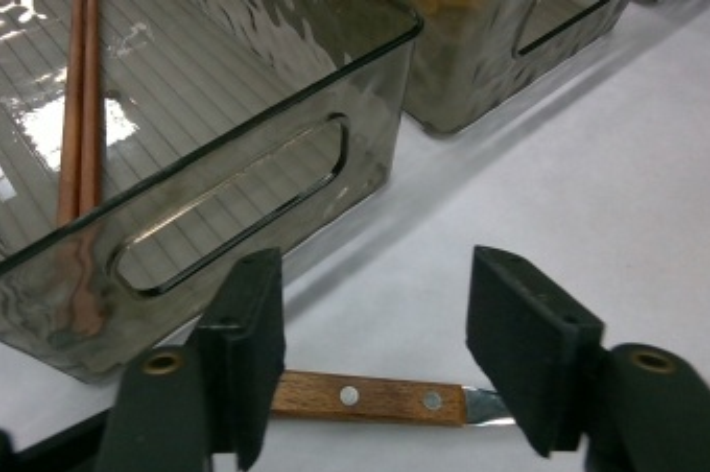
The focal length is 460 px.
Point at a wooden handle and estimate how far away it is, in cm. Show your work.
Position in the image: (316, 395)
Edges: (368, 421), (370, 379)
Span in the image = √((370 − 368)² + (421 − 379)²) = 42 px
Real span ≈ 1.3 cm
Distance = focal length × real span / span in the image = 460 × 1.3 / 42 = 14.2 cm
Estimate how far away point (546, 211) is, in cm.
19.9
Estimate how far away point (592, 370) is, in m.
0.070
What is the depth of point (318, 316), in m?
0.173
